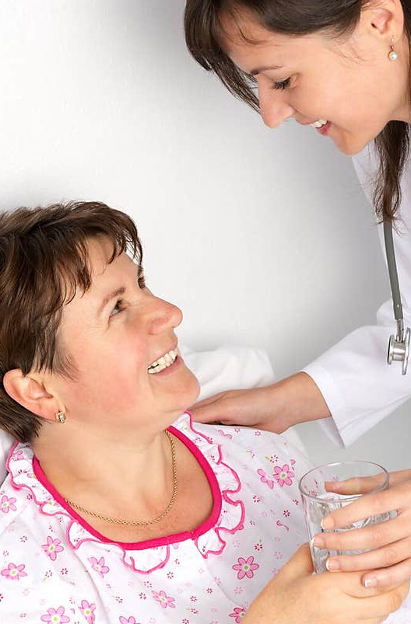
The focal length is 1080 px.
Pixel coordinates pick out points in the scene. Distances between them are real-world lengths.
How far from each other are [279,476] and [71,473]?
0.36 metres

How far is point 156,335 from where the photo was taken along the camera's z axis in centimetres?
152

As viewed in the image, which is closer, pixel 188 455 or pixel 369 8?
pixel 369 8

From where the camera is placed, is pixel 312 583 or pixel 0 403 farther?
pixel 0 403

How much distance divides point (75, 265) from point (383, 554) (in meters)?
0.59

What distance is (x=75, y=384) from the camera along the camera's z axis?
1.50 metres

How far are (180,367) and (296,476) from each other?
1.11 ft

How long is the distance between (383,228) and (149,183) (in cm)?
41

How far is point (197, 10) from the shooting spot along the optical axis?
4.90 feet

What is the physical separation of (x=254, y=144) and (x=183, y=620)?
0.93 m

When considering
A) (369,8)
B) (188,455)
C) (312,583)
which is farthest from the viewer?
(188,455)

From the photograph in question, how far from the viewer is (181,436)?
5.66ft

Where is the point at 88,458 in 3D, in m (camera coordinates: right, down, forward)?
(-0.17, 0.21, 1.56)

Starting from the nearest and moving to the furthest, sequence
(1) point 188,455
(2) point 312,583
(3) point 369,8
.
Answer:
1. (2) point 312,583
2. (3) point 369,8
3. (1) point 188,455

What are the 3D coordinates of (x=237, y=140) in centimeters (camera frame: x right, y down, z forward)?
(6, -31, 197)

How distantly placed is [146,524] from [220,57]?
689mm

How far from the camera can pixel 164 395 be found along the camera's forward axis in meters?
1.49

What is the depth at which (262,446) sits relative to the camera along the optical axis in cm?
178

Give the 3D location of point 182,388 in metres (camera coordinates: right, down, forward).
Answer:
(-0.03, 0.11, 1.50)

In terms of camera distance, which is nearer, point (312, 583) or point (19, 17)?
point (312, 583)

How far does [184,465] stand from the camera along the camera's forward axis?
1684 mm

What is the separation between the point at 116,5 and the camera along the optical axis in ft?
5.60

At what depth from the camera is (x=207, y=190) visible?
1.95 metres
